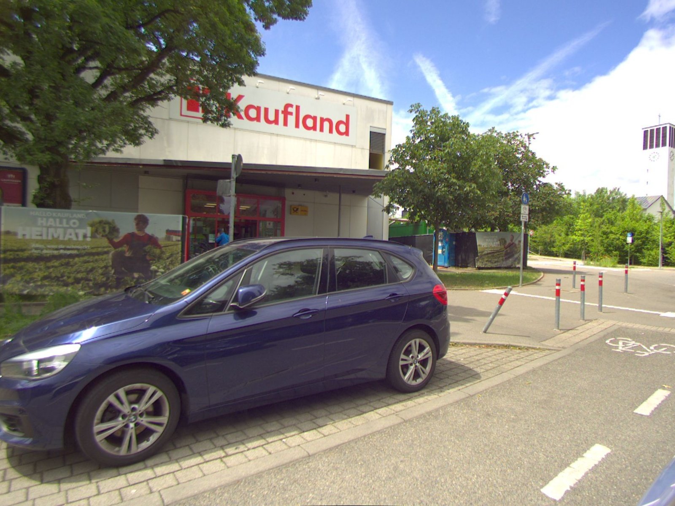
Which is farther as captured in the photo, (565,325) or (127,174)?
(127,174)

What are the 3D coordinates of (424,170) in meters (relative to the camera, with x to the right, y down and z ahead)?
(3.22, -2.91, 15.30)

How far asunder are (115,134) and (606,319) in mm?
10154

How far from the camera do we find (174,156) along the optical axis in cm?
2207

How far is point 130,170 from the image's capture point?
68.1ft

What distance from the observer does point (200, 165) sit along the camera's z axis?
1973 centimetres

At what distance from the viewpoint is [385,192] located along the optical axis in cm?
1614

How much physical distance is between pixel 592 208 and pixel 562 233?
21.3 feet

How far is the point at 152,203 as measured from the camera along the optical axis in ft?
71.3

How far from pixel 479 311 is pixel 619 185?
60704 mm

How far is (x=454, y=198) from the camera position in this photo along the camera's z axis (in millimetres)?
15814

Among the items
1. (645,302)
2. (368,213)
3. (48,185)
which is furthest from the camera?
(368,213)

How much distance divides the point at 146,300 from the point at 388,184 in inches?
526

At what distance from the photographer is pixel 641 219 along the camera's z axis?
148 feet

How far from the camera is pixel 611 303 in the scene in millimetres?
10743

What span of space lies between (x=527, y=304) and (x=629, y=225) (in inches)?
1592

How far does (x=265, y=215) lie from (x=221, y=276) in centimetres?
2319

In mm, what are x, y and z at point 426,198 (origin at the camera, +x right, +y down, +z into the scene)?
(3450, -2032, 16114)

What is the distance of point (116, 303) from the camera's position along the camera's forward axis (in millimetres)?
3295

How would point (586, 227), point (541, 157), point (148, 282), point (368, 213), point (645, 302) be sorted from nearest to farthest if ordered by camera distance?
point (148, 282) < point (645, 302) < point (541, 157) < point (368, 213) < point (586, 227)

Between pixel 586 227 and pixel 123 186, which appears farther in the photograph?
pixel 586 227

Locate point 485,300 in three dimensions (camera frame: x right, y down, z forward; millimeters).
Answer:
(3879, 1209, 10855)

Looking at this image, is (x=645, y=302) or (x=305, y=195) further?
(x=305, y=195)
